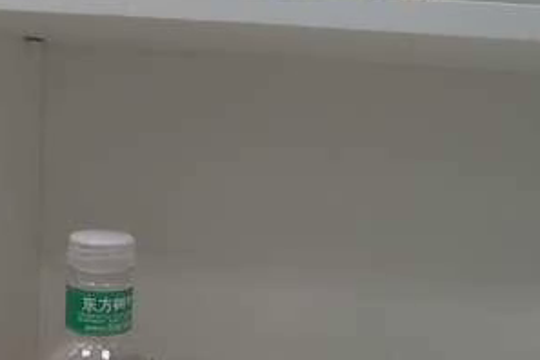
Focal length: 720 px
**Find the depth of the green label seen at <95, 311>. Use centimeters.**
41.9

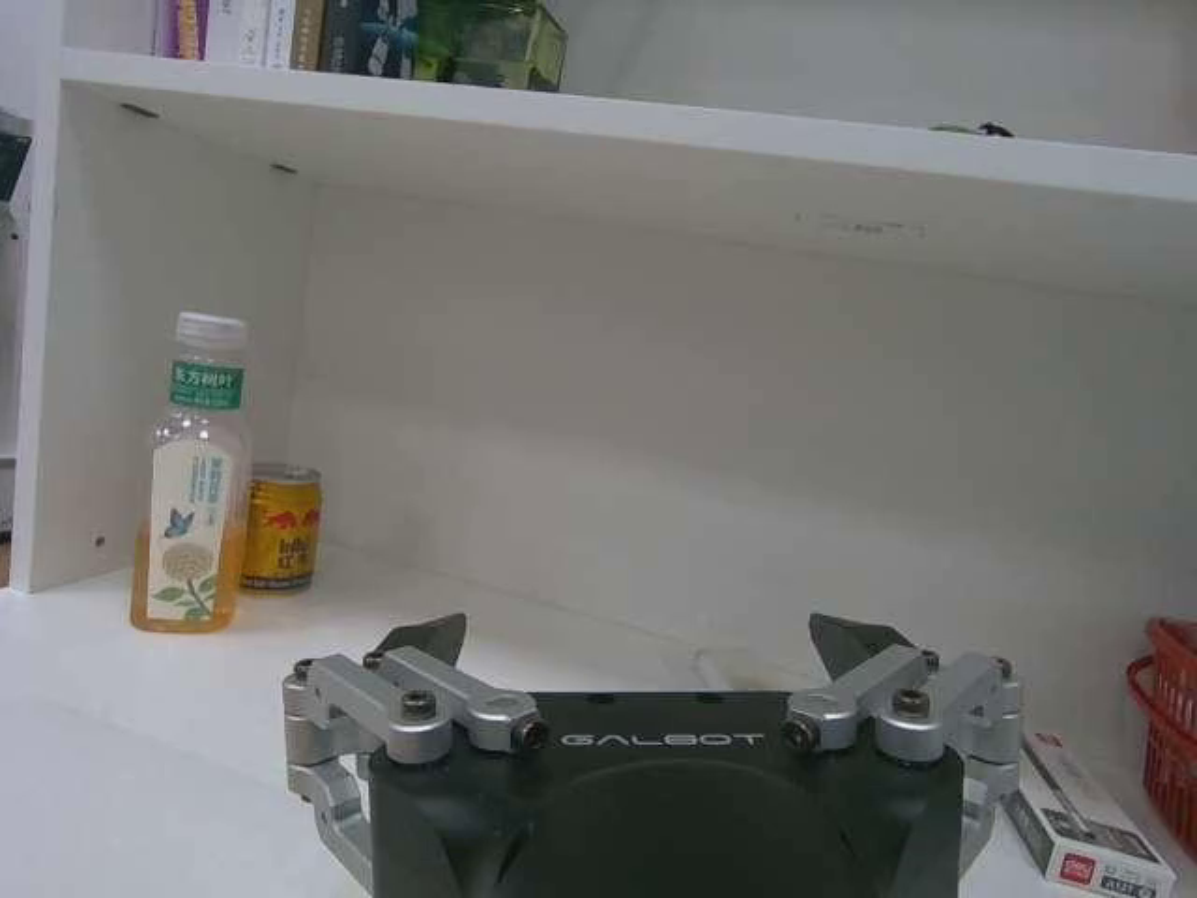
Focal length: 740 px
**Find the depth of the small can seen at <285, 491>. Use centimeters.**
53.7

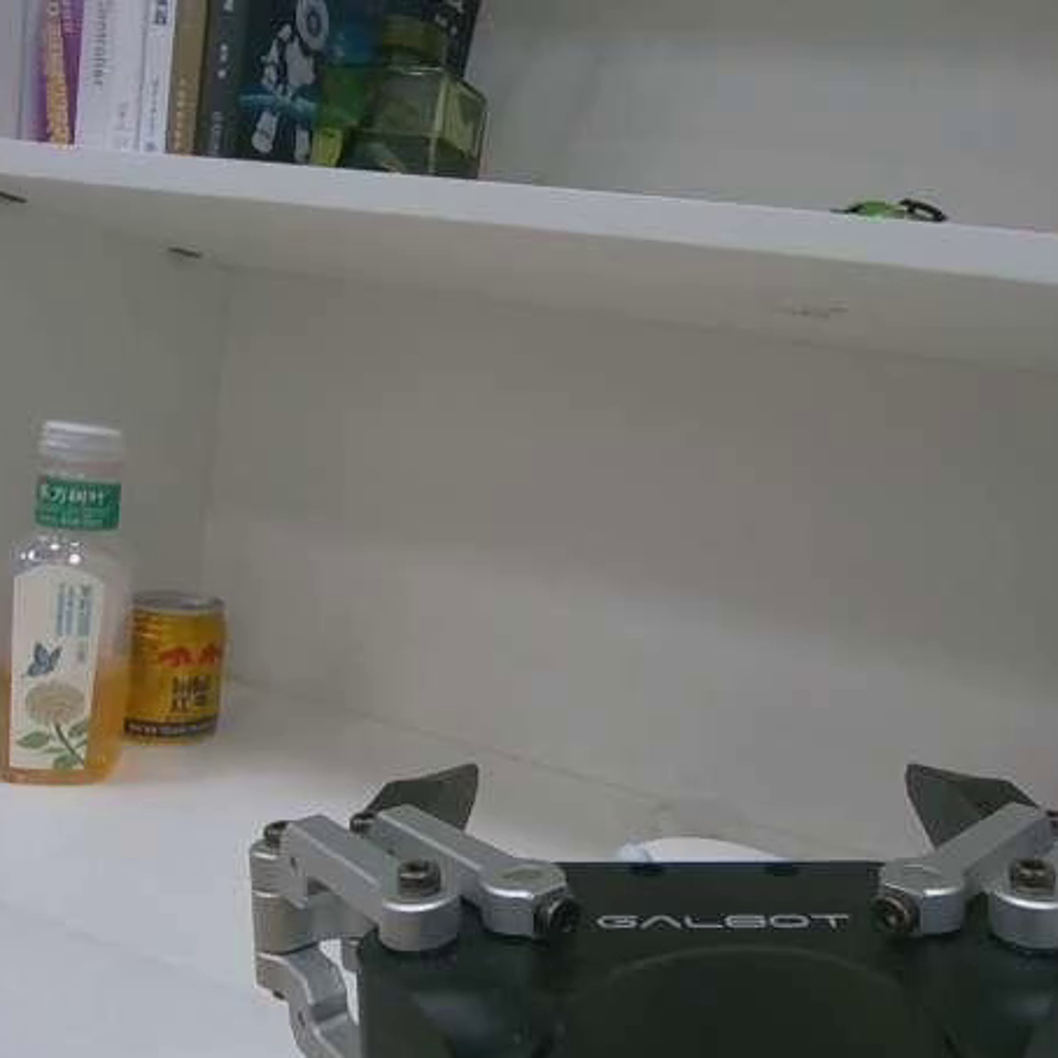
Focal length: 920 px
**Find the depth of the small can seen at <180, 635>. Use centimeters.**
58.4

